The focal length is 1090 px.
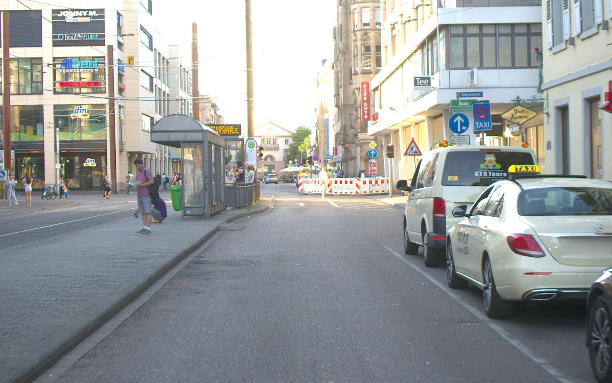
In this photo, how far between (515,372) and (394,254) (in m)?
12.1

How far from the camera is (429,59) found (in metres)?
53.6

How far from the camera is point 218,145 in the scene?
105ft

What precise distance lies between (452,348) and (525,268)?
144 cm

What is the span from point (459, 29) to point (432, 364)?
37038 mm

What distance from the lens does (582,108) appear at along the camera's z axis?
89.6 feet

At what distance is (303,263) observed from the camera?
59.5 ft

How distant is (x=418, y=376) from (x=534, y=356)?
52.9 inches

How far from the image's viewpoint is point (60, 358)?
8523 millimetres

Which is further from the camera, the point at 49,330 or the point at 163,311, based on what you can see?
the point at 163,311

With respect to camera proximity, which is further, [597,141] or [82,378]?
[597,141]

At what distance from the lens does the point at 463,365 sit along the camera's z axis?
8813 mm

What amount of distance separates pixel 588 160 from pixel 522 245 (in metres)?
16.9

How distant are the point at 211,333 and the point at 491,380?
3173 mm

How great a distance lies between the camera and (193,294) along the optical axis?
1370 centimetres

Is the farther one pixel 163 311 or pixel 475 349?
pixel 163 311

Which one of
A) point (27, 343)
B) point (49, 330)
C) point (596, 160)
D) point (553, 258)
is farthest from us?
point (596, 160)

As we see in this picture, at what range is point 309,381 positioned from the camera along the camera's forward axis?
8.12 metres

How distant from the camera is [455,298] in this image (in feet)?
43.6

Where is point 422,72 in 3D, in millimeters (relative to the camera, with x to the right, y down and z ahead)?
(6091, -5854, 56227)

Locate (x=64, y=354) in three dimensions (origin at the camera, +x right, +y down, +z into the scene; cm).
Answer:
(-190, 132, 867)

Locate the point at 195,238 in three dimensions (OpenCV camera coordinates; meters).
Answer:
(-2.25, 1.06, 22.79)

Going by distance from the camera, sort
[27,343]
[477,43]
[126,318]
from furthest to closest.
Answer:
[477,43] > [126,318] > [27,343]
